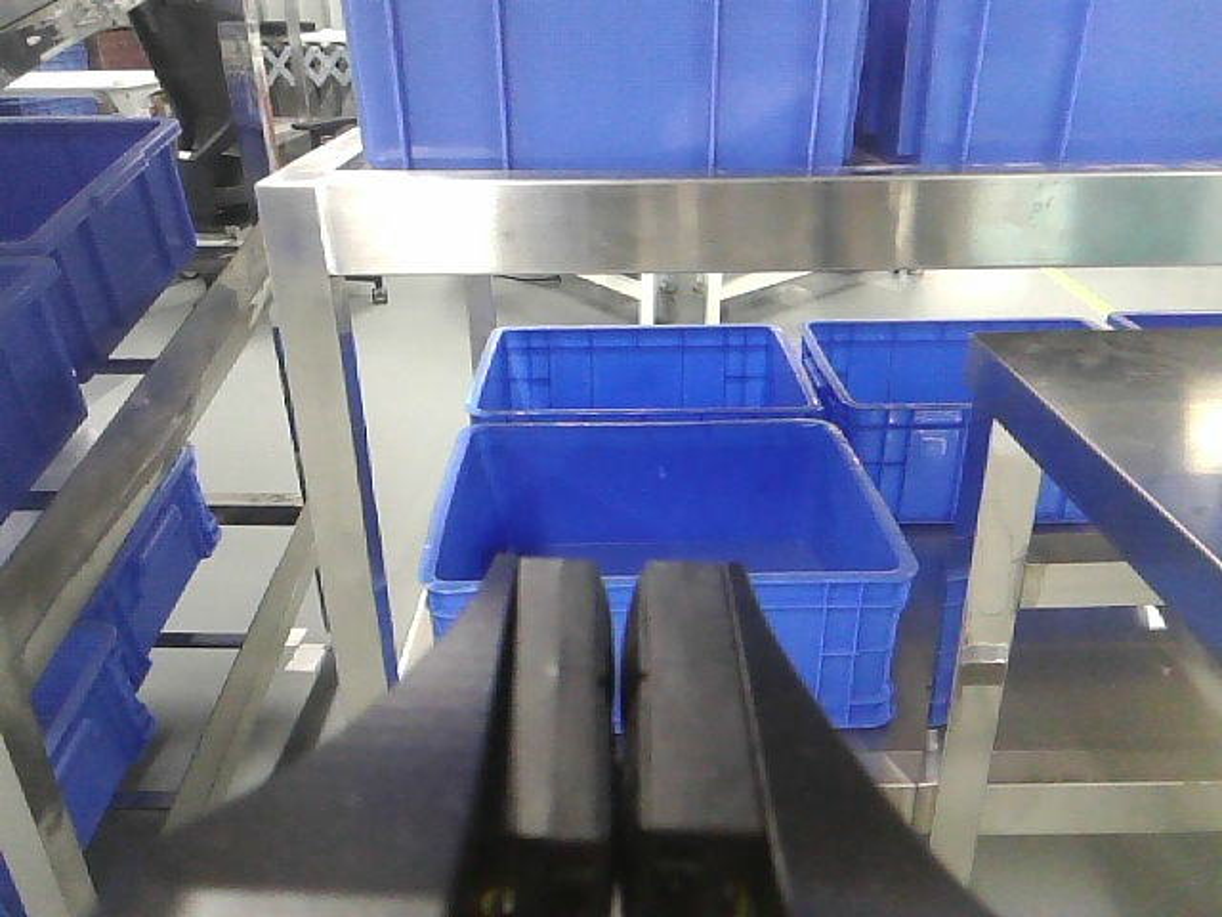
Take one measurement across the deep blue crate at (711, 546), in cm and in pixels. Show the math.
Physical size ≈ 44.1 cm
Edges: (443, 485), (908, 591)
Apparent size = √((908 − 443)² + (591 − 485)²) = 477 px
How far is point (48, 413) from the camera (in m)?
0.912
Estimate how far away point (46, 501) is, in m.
0.886
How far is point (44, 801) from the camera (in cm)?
78.3
